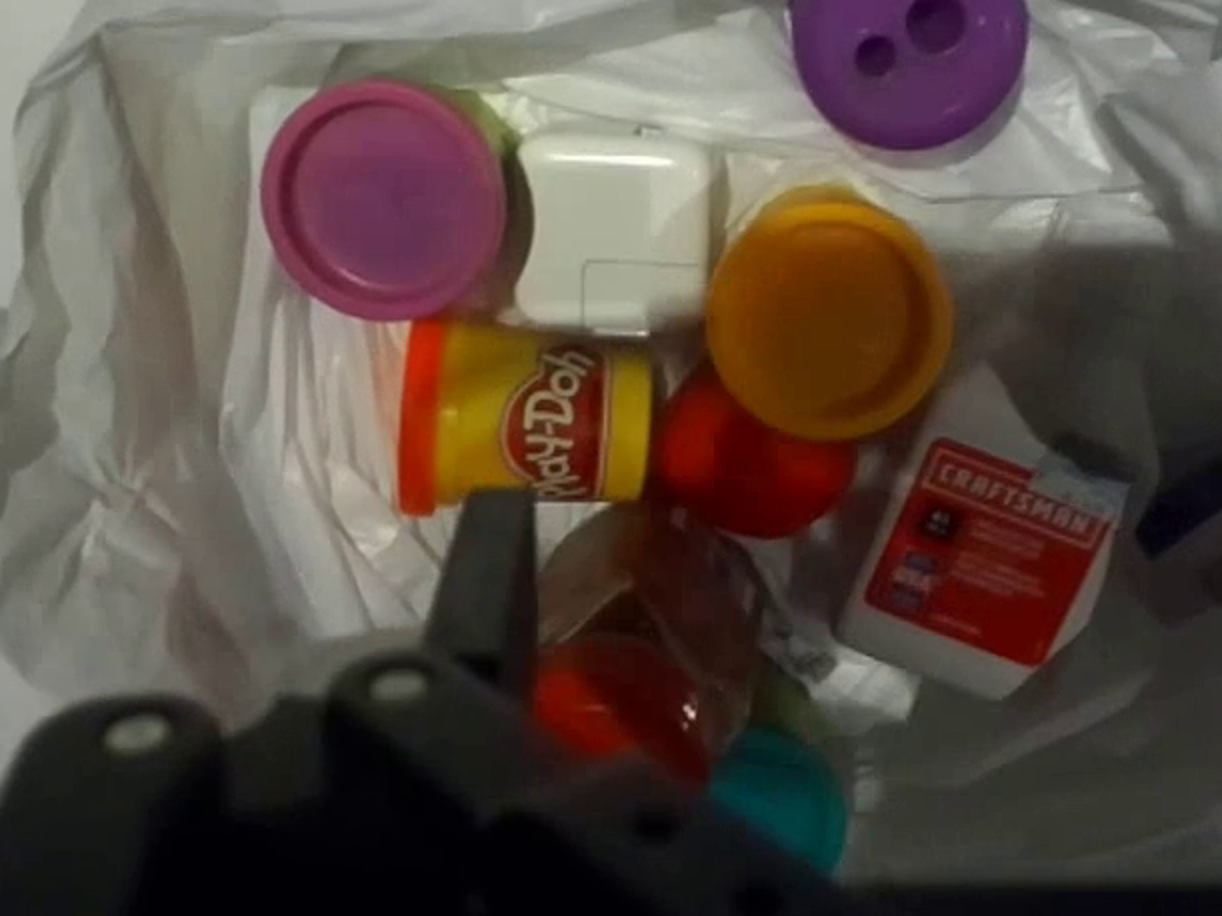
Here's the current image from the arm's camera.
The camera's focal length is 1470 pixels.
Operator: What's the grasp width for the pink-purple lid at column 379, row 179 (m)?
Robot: My estimate is 0.051 m.
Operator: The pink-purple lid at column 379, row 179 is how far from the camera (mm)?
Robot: Depth: 305 mm.
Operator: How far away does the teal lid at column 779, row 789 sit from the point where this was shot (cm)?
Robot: The depth is 32.1 cm.
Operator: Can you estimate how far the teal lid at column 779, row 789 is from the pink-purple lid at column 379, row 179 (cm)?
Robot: roughly 15.7 cm
